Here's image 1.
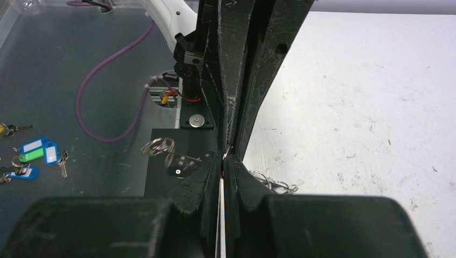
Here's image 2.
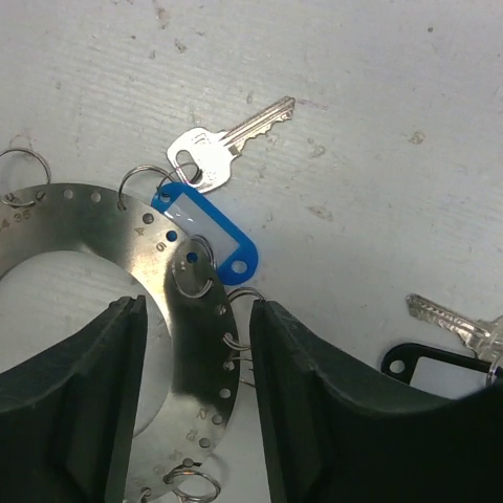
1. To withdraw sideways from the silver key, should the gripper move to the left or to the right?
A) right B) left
B) left
